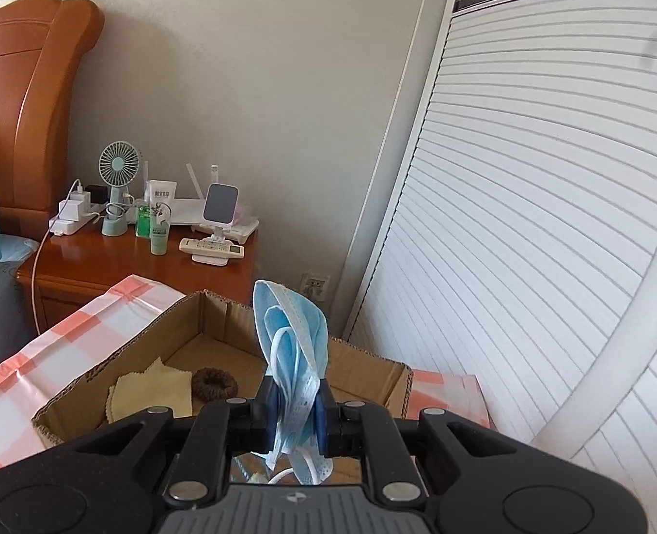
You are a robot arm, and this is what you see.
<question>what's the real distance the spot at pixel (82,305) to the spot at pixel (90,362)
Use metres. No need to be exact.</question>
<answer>0.28 metres</answer>
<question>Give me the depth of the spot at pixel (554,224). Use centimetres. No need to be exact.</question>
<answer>39 centimetres</answer>
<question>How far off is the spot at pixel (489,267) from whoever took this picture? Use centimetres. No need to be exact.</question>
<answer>51 centimetres</answer>
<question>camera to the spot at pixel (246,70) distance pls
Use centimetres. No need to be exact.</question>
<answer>77 centimetres</answer>
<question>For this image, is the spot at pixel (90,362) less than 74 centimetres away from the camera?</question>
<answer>yes</answer>
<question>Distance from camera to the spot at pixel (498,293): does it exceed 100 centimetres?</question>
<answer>no</answer>
